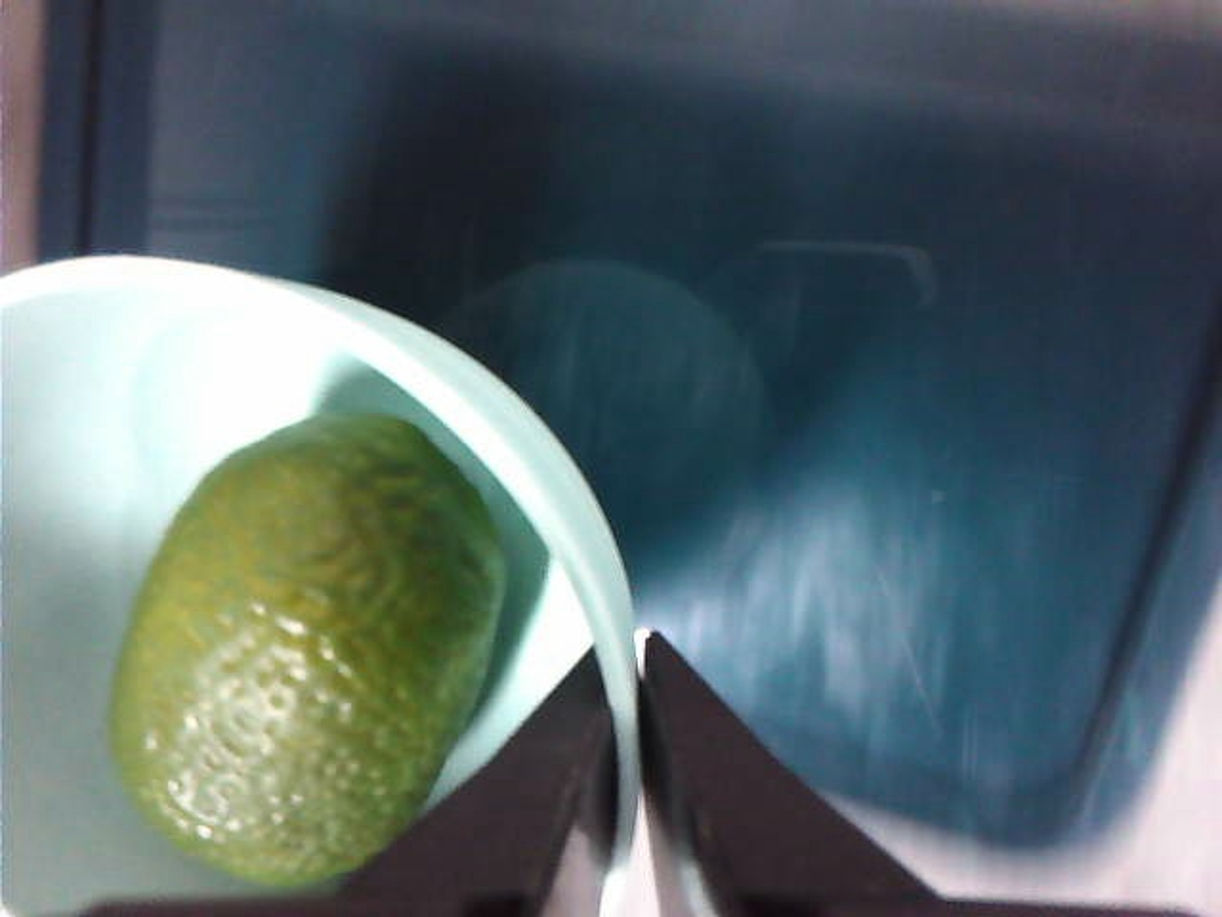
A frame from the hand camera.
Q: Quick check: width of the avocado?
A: About 5.1 cm.
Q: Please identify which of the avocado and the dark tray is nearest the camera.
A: the avocado
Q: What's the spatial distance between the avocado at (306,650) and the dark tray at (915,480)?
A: Best guess: 12.0 cm.
